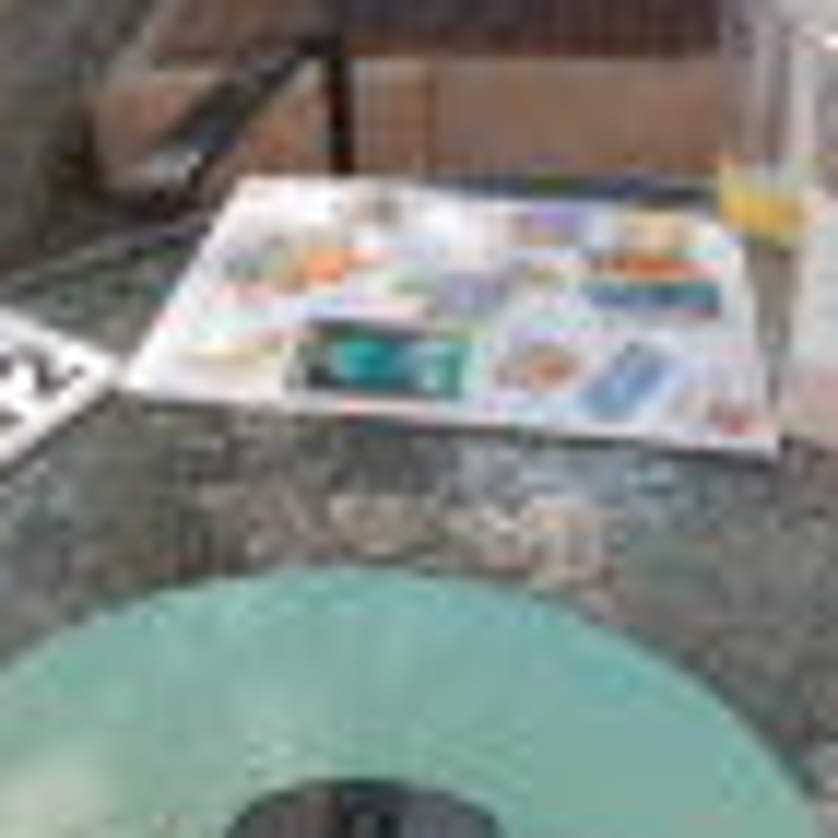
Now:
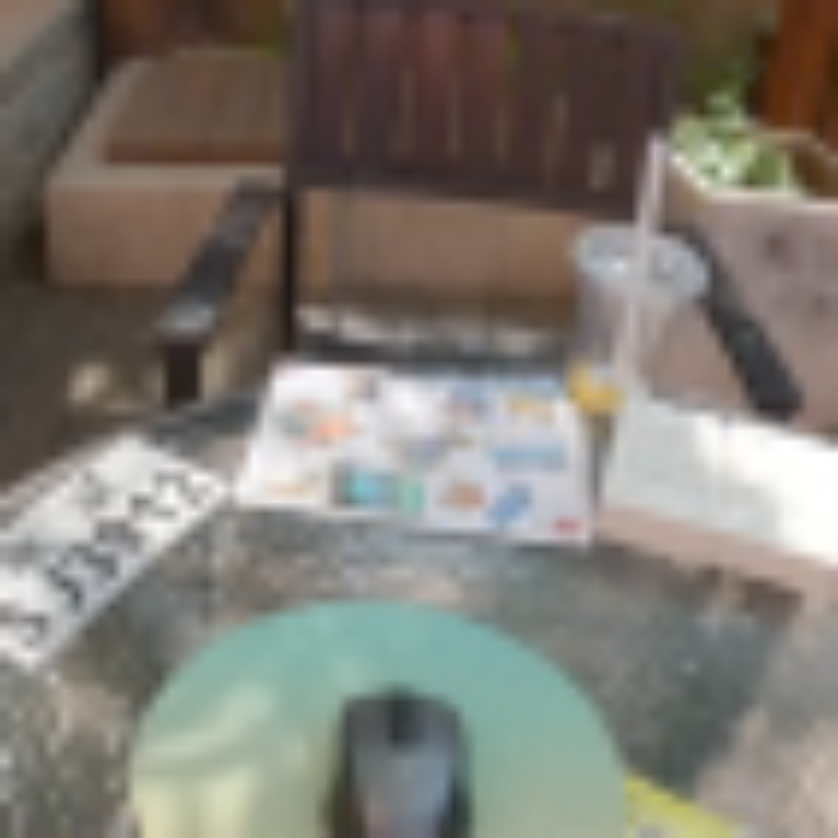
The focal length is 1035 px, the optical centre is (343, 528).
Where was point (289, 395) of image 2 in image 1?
[248, 221]
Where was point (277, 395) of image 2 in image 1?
[230, 222]
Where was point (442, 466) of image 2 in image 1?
[502, 318]
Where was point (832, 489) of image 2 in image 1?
out of view
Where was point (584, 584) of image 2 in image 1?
[770, 522]
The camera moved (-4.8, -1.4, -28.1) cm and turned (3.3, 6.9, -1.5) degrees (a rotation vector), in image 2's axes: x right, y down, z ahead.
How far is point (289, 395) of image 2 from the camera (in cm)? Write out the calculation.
In image 1: (248, 221)
Lens distortion: too large to triangulate
Depth ≈ 69.5 cm
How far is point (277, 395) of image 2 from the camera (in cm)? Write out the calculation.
In image 1: (230, 222)
Lens distortion: too large to triangulate
Depth ≈ 69.4 cm
